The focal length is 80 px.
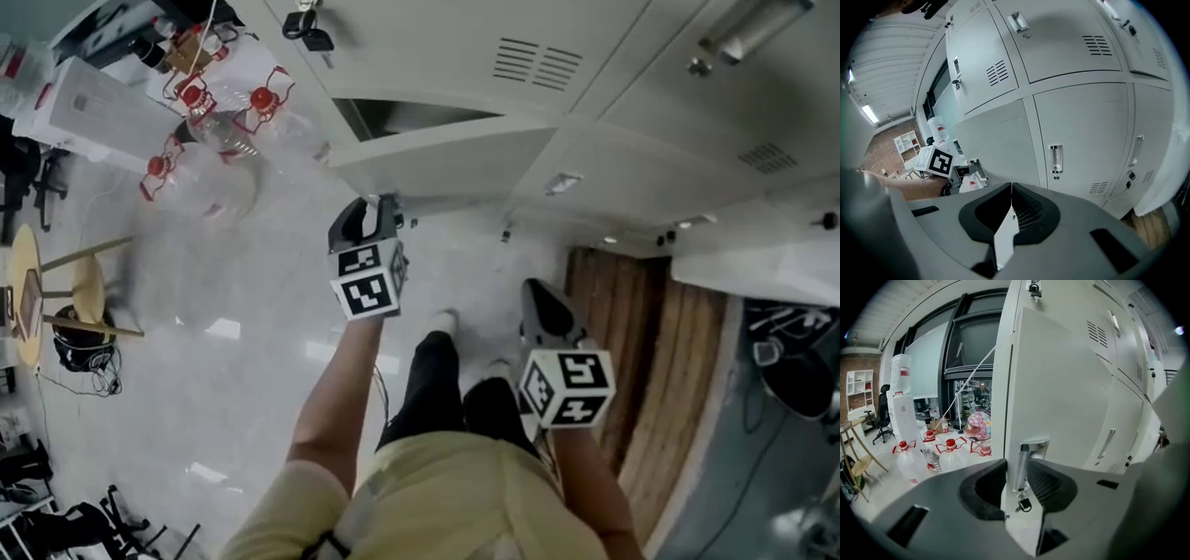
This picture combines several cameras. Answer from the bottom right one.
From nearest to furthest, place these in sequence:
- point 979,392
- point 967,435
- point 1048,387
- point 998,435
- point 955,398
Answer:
point 1048,387 < point 998,435 < point 955,398 < point 967,435 < point 979,392

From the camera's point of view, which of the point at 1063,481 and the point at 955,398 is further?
the point at 955,398

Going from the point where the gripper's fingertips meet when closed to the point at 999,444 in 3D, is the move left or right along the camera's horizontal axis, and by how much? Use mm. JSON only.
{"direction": "left", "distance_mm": 46}

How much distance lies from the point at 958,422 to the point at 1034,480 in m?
1.183

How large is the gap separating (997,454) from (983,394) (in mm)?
1018

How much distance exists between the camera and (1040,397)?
9.0cm

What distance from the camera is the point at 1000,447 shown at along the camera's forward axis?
0.190 m

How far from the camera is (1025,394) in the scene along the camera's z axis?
8.5 cm

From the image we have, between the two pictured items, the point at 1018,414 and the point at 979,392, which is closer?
the point at 1018,414

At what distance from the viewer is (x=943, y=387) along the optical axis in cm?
82.2

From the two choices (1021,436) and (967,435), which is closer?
(1021,436)

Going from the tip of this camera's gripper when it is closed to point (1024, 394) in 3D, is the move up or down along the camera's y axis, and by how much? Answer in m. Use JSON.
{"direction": "up", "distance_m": 0.080}

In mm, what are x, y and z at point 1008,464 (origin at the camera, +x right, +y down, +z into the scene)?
(-8, 58, 101)

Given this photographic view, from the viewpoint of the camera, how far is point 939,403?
0.838m

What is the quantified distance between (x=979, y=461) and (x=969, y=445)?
164 millimetres

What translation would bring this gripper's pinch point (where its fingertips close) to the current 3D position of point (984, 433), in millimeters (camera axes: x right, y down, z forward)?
(-296, 78, 625)

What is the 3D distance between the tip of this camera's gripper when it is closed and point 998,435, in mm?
86

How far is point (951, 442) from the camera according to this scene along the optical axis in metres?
0.480

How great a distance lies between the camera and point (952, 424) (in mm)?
940

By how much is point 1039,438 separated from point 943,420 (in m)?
1.013

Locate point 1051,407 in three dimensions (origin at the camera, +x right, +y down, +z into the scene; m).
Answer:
(0.044, -0.014, 0.096)

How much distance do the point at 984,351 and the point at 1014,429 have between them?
1210mm

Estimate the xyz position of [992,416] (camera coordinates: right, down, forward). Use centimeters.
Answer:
(-4.7, -0.7, 16.8)

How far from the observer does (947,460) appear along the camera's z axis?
1.393 ft

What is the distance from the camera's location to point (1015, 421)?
9.1 centimetres

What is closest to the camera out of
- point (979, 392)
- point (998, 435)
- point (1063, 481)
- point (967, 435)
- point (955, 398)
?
point (1063, 481)

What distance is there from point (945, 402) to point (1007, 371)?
120.3cm
